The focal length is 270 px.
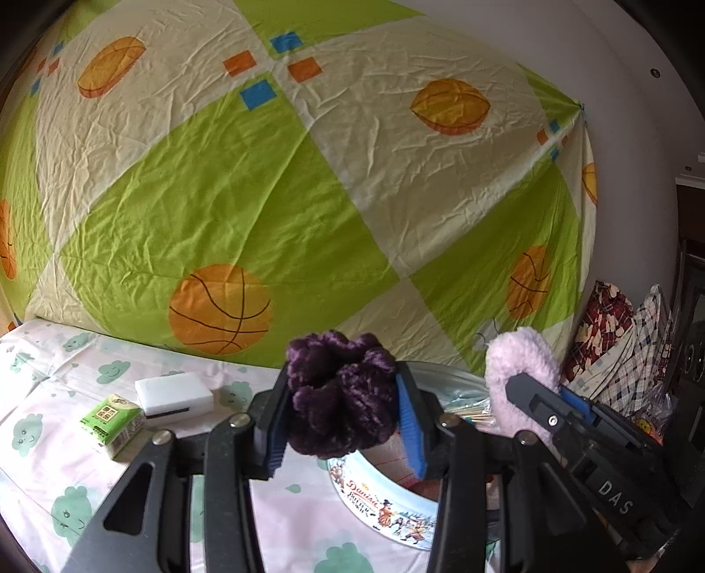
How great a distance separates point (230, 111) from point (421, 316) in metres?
0.42

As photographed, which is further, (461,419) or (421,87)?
(421,87)

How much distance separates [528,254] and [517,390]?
440 millimetres

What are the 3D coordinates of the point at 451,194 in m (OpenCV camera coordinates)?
(0.160, -0.161, 0.360)

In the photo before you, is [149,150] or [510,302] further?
[510,302]

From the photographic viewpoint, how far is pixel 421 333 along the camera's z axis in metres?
0.45

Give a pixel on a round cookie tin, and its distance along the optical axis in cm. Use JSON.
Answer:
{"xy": [384, 507], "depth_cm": 15.9}

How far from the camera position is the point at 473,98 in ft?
1.04

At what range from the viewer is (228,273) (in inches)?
12.51

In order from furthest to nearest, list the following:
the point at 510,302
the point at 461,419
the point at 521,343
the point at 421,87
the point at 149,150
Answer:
the point at 510,302, the point at 421,87, the point at 149,150, the point at 521,343, the point at 461,419

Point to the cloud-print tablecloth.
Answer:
[53,441]

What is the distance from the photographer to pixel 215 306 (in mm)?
330

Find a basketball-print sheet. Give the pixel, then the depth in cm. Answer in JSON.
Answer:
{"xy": [287, 176], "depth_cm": 29.9}

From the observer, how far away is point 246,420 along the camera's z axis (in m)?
0.08

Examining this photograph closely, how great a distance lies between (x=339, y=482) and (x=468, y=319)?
1.202 feet

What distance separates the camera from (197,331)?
342 millimetres

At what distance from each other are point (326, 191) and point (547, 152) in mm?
479

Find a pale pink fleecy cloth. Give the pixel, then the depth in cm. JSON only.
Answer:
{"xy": [518, 366], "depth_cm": 12.7}

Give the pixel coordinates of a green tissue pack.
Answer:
(113, 426)

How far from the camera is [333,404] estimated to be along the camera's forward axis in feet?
0.31

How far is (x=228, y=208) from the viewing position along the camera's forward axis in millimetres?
293

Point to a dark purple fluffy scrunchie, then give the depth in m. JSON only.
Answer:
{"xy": [342, 392], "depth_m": 0.100}

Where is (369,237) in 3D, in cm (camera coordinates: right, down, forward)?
(3.3, -8.5, 34.9)
